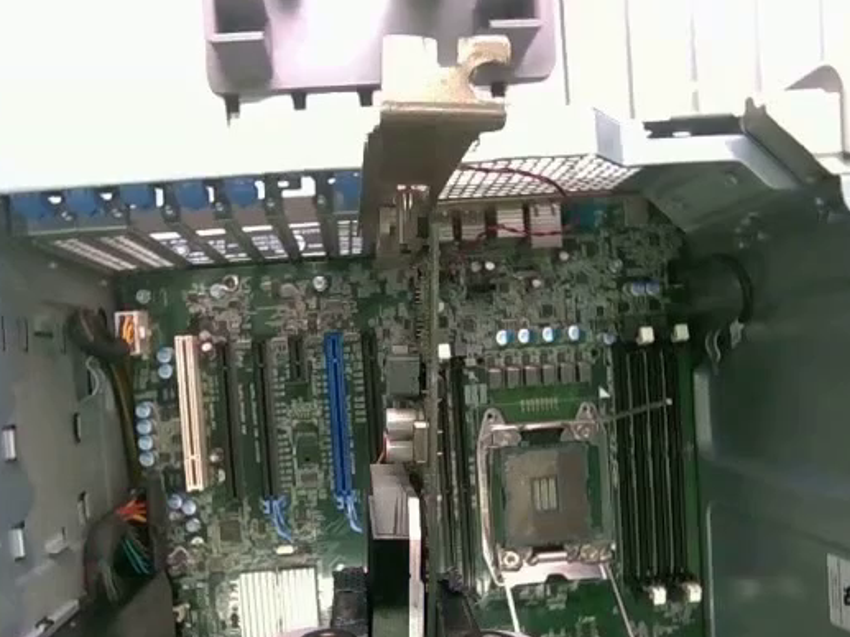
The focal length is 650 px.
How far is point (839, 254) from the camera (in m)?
0.25
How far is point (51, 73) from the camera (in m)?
0.38
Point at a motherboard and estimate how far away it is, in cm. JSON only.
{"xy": [280, 382], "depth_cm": 36.9}
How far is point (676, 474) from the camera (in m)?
0.38
